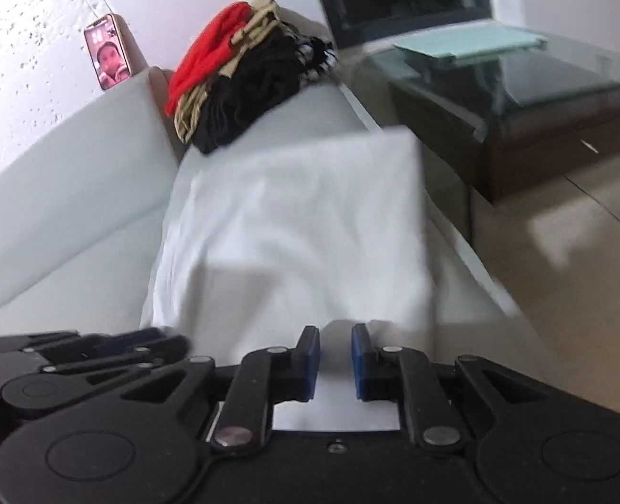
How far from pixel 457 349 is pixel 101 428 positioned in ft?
0.44

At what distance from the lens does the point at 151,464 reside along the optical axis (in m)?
0.05

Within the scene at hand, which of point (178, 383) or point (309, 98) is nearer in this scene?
point (178, 383)

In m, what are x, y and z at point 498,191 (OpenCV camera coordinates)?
(0.237, -0.077, 0.402)

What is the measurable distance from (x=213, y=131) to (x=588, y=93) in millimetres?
484

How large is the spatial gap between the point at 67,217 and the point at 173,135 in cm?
25.8

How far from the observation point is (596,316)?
0.48 meters

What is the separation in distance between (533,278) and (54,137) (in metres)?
0.95

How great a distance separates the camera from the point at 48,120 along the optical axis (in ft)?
1.88

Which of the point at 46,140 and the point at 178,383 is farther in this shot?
the point at 46,140

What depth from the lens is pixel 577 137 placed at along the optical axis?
1.208 feet

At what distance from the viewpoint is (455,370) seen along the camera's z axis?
0.280ft

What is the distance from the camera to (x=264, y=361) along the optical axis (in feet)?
0.30

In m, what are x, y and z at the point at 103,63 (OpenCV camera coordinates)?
(-0.395, -0.349, 0.516)

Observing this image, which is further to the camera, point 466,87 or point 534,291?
point 534,291

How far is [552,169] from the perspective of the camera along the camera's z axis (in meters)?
0.40

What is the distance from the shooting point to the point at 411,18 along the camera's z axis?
639 mm

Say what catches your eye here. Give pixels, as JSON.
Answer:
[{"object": "glass tabletop", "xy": [570, 74]}]
